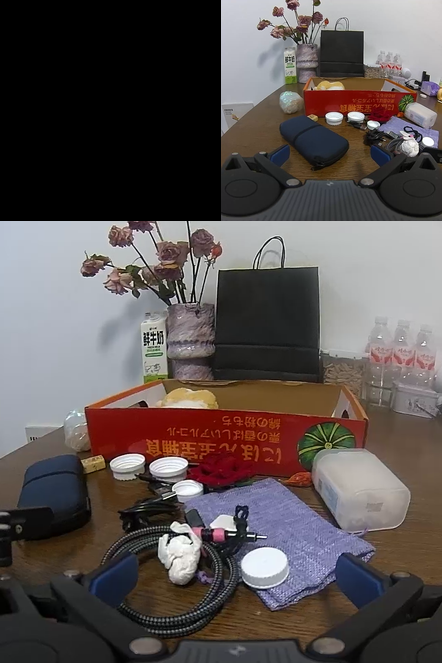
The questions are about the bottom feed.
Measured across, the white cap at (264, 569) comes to 3 cm.
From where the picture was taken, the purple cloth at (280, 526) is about 25 cm away.
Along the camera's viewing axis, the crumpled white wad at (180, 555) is 19 cm out.
